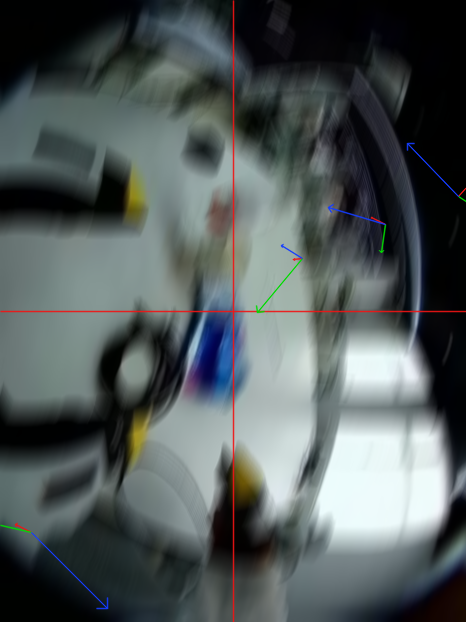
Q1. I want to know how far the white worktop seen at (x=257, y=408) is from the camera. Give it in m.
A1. 0.49 meters.

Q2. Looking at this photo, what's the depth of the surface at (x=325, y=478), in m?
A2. 1.68 meters.

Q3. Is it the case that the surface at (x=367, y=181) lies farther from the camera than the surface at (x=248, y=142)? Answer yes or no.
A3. Yes.

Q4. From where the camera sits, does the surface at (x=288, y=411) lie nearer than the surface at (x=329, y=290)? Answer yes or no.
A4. Yes.

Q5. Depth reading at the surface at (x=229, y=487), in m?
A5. 0.15 meters.

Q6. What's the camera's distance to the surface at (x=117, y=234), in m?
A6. 0.20 meters.

